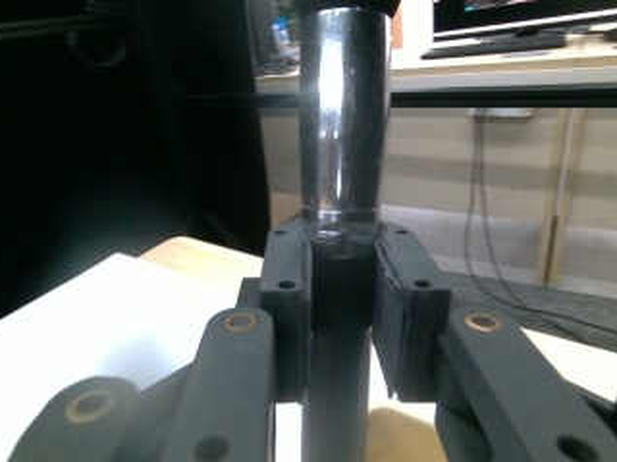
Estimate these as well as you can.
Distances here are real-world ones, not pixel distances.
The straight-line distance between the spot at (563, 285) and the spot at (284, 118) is 116 centimetres.
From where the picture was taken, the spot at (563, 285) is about 142 centimetres away.
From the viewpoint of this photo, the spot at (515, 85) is 87 centimetres away.
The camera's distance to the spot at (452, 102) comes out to 92 centimetres.
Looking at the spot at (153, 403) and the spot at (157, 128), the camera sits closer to the spot at (153, 403).
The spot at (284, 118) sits 163 centimetres from the camera.
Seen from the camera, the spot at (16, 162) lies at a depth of 94 centimetres.
